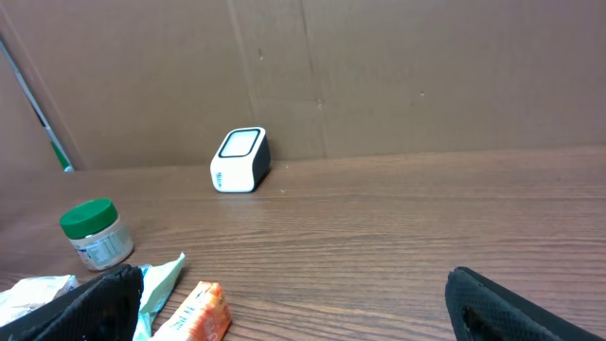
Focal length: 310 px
If the orange packet at <199, 322> were pushed directly away from the centre of the photo, which way would it move in the image, left or right?
Answer: Left
Gust hitting the orange packet at <199, 322> on its centre-facing side: would it move left or right in the photo?
Answer: Left
The jar lands on which side, right or left, if the image is flipped side-to-side?
Answer: Right
If a depth map placed the orange packet at <199, 322> at the distance where the jar really is, would the mapped distance for the orange packet at <199, 322> be too high or too low?
Answer: Too high
With two side-by-side cameras at this spot, which would have the smaller pixel offset between views: the jar or the orange packet at <199, 322>?
Answer: The jar
Relative to the jar, is the camera's pointing error a rightward one?
Answer: Yes
